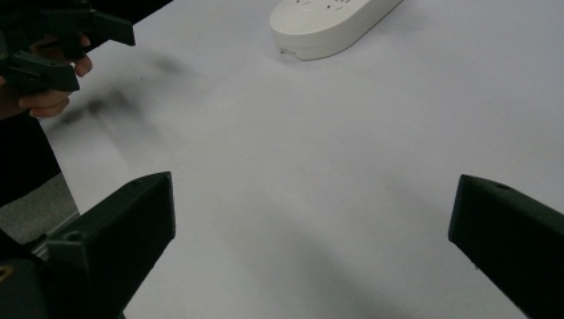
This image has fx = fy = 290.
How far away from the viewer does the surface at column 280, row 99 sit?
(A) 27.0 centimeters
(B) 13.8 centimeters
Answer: (A) 27.0 centimeters
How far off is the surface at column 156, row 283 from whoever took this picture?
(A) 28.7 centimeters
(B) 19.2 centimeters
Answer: (B) 19.2 centimeters
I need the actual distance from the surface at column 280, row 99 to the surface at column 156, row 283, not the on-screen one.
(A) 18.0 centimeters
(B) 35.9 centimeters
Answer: (A) 18.0 centimeters
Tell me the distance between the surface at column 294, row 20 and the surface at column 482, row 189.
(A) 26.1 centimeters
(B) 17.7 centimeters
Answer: (A) 26.1 centimeters
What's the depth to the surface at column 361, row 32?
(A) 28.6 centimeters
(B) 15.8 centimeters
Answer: (A) 28.6 centimeters
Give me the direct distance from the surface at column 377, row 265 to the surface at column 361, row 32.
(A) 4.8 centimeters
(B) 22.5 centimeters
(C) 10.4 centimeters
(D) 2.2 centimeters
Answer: (B) 22.5 centimeters
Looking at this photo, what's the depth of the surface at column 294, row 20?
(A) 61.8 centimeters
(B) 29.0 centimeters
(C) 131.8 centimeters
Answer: (B) 29.0 centimeters
